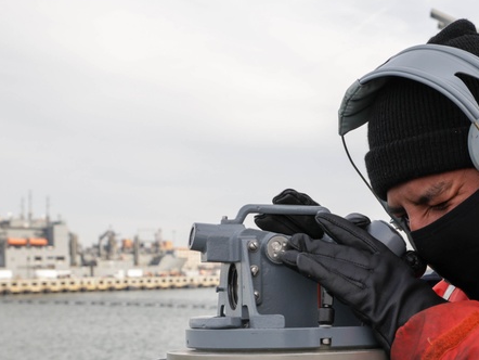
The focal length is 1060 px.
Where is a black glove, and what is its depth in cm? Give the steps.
Location: (361, 274)
Endpoints: (294, 235), (419, 311)
Apparent size = √((419 − 294)² + (311 − 235)²) = 146 px
Physical size ≈ 15.3 cm
Distance = focal length × physical size / apparent size = 1060 × 15.3 / 146 = 111.1 cm
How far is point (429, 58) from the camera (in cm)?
119.3
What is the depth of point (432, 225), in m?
1.226
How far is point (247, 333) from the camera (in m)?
1.082
